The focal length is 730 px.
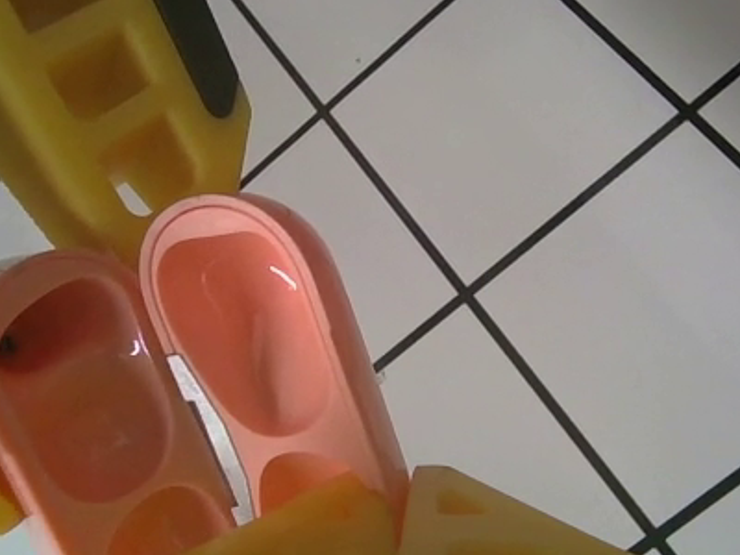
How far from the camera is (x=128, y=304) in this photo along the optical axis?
88mm

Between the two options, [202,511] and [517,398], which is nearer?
[202,511]

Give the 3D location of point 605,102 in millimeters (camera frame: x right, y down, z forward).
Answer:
(85, -63, 260)

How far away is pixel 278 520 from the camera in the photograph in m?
0.078

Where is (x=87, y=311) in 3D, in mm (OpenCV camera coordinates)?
(-33, 4, 87)

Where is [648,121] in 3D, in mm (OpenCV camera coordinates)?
(98, -55, 252)

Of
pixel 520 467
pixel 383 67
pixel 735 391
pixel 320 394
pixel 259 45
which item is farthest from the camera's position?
pixel 259 45

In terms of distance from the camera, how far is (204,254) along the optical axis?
0.283 ft

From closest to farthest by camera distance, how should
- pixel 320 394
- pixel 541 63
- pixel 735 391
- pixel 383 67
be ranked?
1. pixel 320 394
2. pixel 735 391
3. pixel 541 63
4. pixel 383 67

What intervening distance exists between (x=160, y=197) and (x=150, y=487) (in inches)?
1.40

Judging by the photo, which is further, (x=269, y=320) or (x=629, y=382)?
(x=629, y=382)

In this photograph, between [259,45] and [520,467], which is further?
[259,45]

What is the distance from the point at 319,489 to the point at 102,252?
3.8cm

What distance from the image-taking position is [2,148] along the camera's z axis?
0.274 feet

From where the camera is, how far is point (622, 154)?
0.254 metres

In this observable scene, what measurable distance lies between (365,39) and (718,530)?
0.222 metres

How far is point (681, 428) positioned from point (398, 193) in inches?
5.12

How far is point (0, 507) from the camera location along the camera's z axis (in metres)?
0.083

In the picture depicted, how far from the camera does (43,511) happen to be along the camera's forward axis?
81 millimetres

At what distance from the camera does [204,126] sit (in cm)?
9.0

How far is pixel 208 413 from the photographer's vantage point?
0.092 metres

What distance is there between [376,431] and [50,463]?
37 millimetres

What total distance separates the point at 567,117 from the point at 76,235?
21.4 centimetres
